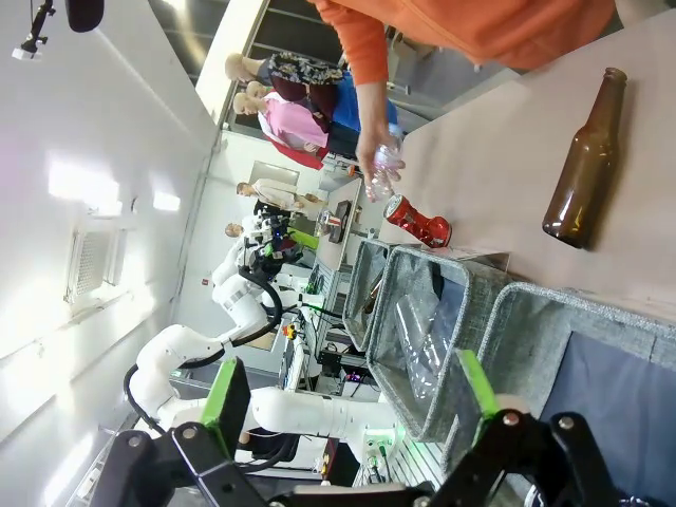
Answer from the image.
Pixel (649, 438) has a depth from the camera of 20.5 cm.
In this photo, of pixel (163, 481) and pixel (75, 132), the one closer to the camera is pixel (163, 481).
Between pixel (383, 385) and pixel (187, 162), the one closer to the camera is pixel (383, 385).
Measured from the camera, pixel (220, 47) is 458.0 cm away.
The range from the camera to pixel (615, 124) is 29.6 cm.
distance from pixel (163, 481) to pixel (187, 162) is roughly 514.5 cm
